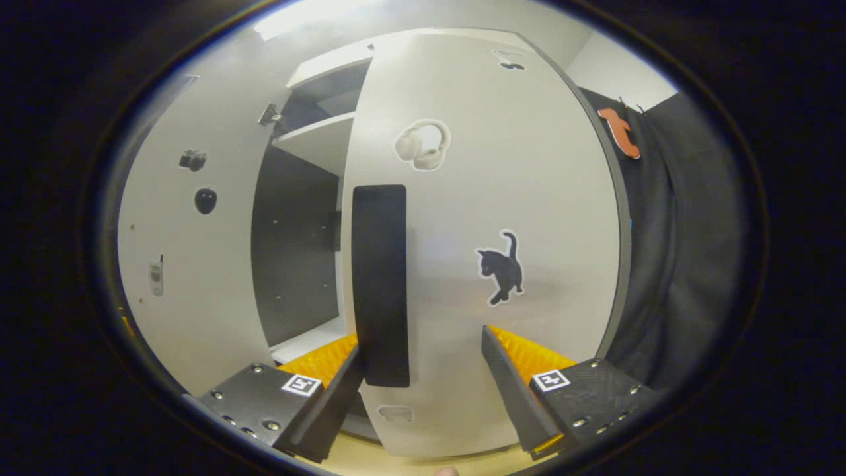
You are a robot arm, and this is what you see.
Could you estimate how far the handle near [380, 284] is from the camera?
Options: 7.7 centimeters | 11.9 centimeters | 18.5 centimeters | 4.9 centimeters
11.9 centimeters
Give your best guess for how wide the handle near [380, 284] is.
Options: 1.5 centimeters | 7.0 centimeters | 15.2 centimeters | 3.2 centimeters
3.2 centimeters
